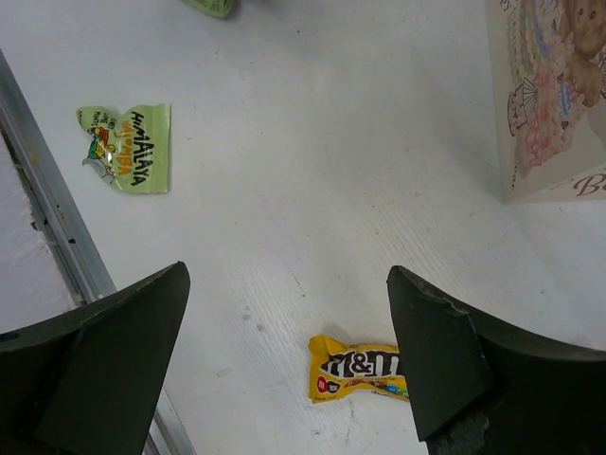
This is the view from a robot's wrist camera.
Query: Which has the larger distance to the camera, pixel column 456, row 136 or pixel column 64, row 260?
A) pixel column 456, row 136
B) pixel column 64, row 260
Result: B
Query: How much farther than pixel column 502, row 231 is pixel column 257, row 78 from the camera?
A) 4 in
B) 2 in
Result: B
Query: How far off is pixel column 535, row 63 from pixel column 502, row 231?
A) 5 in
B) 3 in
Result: A
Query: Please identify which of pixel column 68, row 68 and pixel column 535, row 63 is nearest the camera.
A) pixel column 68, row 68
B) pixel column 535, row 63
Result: B
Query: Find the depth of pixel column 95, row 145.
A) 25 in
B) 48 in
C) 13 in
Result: C
